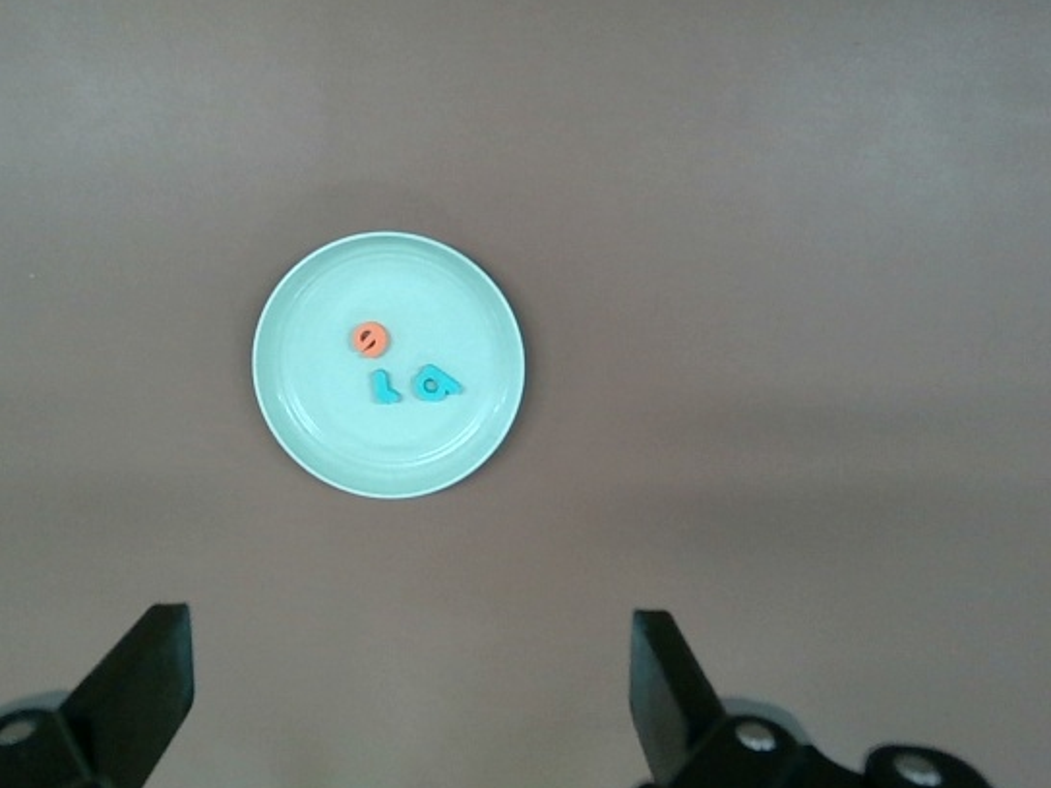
### Width across the round mint-green plate seen at (399, 423), please.
A) 0.099 meters
B) 0.792 meters
C) 0.198 meters
D) 0.396 meters
C) 0.198 meters

### At what distance from the camera does the round mint-green plate seen at (399, 423) appear?
A) 1.176 meters
B) 0.570 meters
B) 0.570 meters

